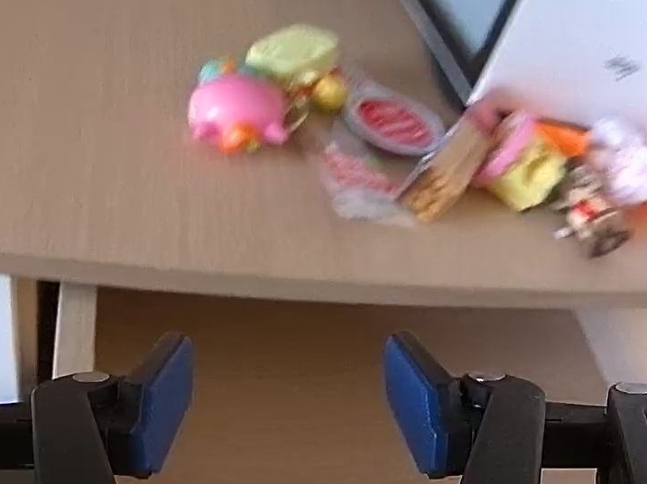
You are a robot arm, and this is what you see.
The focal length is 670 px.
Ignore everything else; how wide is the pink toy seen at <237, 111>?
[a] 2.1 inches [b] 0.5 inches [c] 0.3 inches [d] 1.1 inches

a

